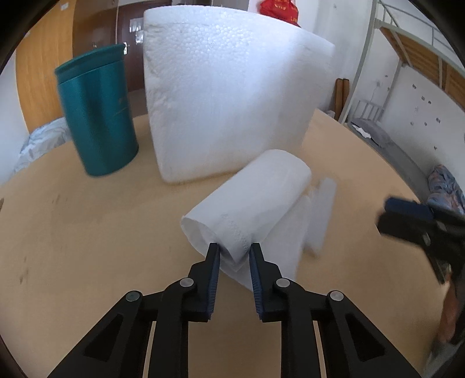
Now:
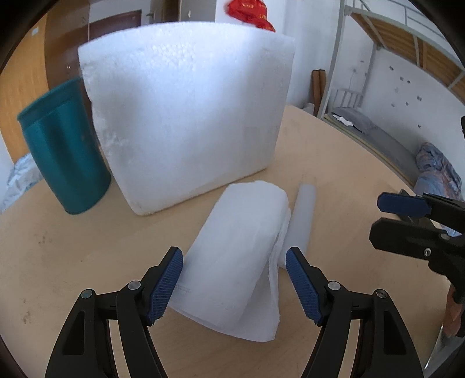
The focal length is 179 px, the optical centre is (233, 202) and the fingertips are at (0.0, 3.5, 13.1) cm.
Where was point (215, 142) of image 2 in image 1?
[253, 122]
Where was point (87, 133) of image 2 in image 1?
[124, 98]
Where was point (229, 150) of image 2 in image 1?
[264, 132]
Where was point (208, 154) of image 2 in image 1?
[245, 132]
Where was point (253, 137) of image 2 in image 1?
[287, 125]
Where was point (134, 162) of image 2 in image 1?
[177, 125]
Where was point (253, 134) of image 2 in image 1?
[287, 121]
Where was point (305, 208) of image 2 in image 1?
[326, 198]
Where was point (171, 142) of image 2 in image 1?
[215, 113]
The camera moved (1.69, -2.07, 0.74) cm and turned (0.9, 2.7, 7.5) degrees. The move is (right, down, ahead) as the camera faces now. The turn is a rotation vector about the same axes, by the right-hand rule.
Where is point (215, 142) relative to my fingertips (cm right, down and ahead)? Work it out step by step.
In image 1: (253, 122)
Lens distortion: too large to triangulate
Estimated depth ≈ 14.5 cm
Right of the camera ≈ -1.5 cm
Down from the camera ≈ -5.1 cm
From the fingertips = (right, down, depth) - fingertips = (-1.5, -5.1, 14.5) - (0.0, 3.5, 13.1) = (-1.5, -8.6, 1.4) cm
Between the fingers? no
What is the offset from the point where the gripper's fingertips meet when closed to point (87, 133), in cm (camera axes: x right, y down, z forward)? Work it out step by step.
In image 1: (124, 98)
Lens distortion: too large to triangulate
Estimated depth ≈ 13.2 cm
Right of the camera ≈ -15.5 cm
Down from the camera ≈ -7.3 cm
From the fingertips = (right, down, depth) - fingertips = (-15.5, -7.3, 13.2) - (0.0, 3.5, 13.1) = (-15.5, -10.8, 0.1) cm
Between the fingers? no
